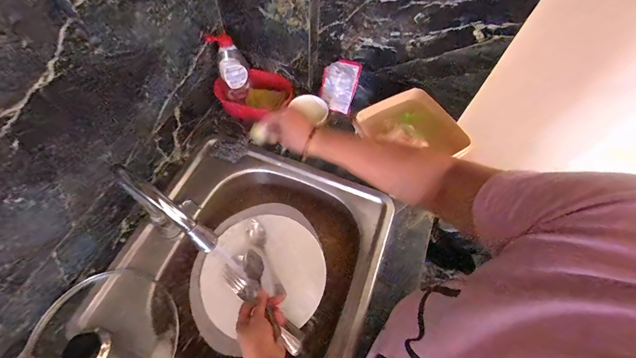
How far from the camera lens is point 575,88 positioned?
1.918 feet

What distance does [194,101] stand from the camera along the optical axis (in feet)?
2.182

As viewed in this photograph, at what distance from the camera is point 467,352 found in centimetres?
23.3

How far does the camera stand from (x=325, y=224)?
25.31 inches

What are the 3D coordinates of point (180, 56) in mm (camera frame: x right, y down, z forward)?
(-281, -250, 592)

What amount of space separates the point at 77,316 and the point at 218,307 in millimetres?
234

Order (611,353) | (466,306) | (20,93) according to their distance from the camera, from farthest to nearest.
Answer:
(20,93)
(466,306)
(611,353)

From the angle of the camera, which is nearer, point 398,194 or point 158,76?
point 398,194

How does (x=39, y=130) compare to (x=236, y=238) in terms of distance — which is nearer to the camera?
(x=39, y=130)

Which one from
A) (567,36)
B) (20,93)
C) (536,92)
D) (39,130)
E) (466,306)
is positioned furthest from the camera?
(536,92)

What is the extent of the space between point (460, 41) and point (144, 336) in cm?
79.8

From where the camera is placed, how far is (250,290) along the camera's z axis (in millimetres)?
521

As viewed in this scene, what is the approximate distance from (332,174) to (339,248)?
0.535 feet

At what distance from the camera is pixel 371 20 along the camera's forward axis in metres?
0.591

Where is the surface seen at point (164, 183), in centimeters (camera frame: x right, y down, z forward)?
(-34.2, 1.0, 64.8)

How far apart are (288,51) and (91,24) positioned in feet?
1.205

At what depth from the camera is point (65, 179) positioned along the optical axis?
17.74 inches

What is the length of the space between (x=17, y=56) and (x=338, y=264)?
0.576 meters

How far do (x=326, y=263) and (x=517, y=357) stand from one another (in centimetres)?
42.9

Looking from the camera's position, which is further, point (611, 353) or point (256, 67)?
point (256, 67)

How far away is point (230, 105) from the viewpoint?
0.719 meters

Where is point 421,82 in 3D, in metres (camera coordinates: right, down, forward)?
(0.241, -0.223, 0.673)

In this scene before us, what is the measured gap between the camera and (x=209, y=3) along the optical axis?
0.617 metres
